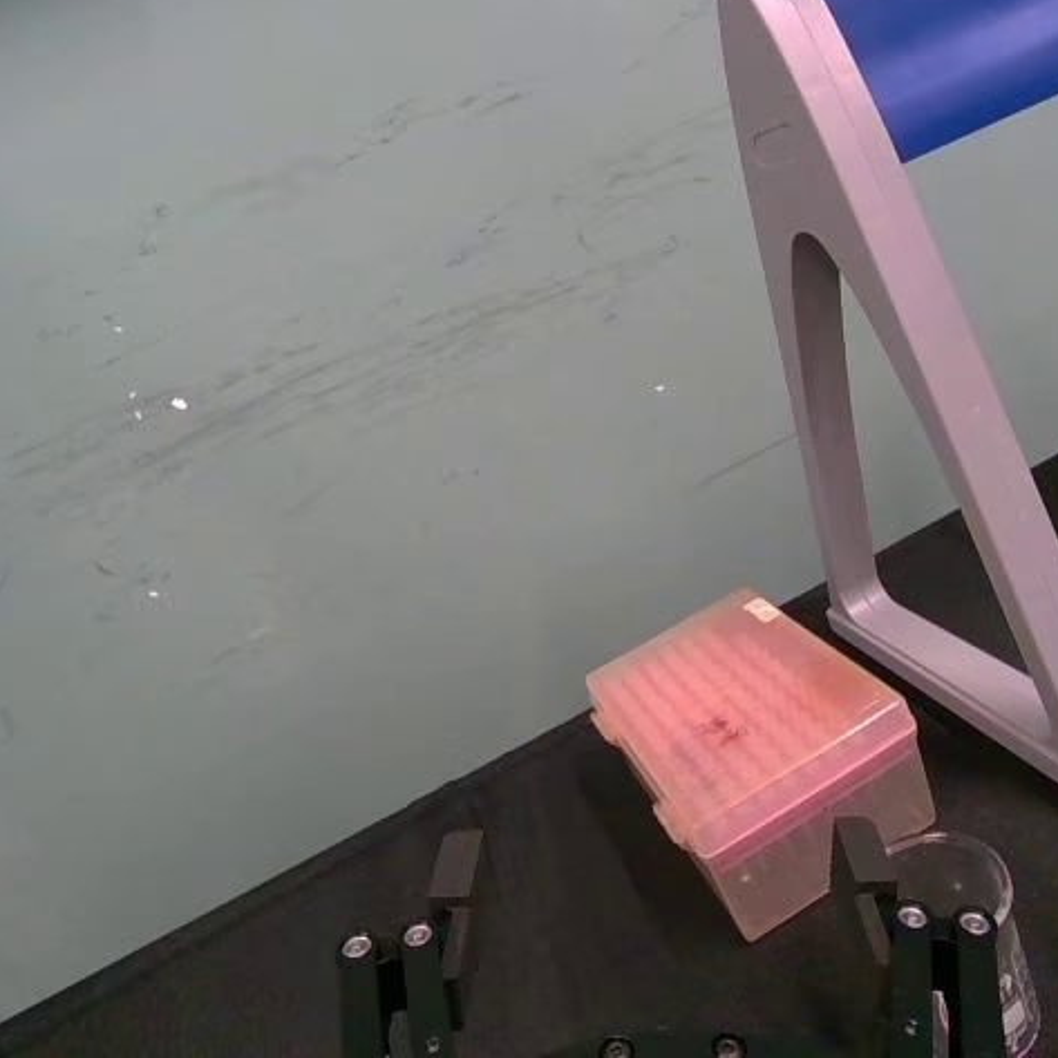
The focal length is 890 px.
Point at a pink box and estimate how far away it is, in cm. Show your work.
Pixel: (752, 732)
Edge pixels: (659, 816), (871, 675)
Size in pixels = √((871 − 659)² + (816 − 675)²) = 255 px
Real size ≈ 7.9 cm
Depth = focal length × real size ÷ size in pixels = 890 × 7.9 ÷ 255 = 27.6 cm
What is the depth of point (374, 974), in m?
0.149
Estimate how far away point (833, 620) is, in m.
0.387
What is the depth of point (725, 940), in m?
0.283
